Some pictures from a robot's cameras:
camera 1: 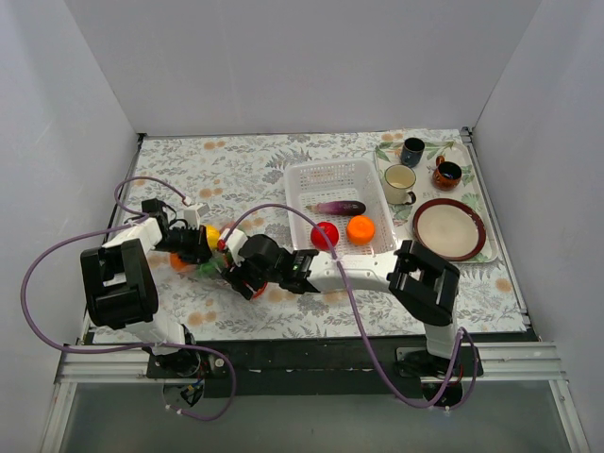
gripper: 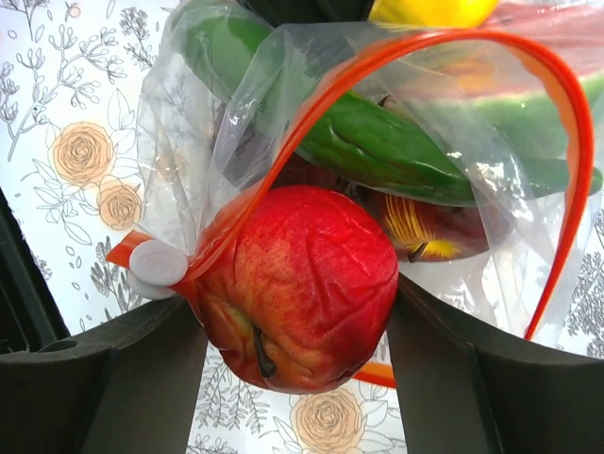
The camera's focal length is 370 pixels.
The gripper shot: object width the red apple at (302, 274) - 6.6 centimeters
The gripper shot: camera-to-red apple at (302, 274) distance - 10.8 centimeters
